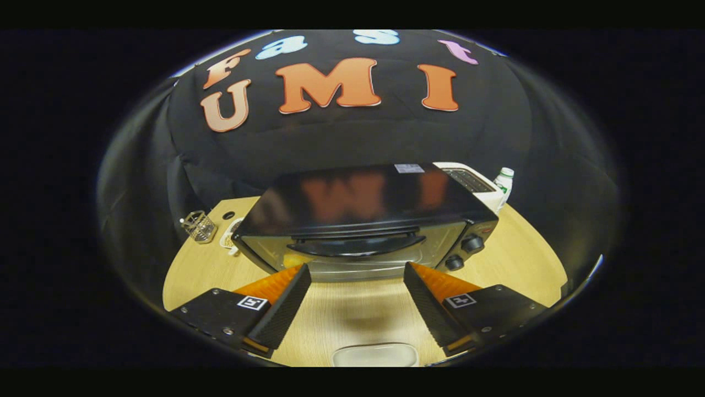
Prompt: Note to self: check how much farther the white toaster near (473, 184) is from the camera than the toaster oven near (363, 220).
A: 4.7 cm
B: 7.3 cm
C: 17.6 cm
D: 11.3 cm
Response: C

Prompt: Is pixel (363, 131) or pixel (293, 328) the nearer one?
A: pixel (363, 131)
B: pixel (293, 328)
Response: B

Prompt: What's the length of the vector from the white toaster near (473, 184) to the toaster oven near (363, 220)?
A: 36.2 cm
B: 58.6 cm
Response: A

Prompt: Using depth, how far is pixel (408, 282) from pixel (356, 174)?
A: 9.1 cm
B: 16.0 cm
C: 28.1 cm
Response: C

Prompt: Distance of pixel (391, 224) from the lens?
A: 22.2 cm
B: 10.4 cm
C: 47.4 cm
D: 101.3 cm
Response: A

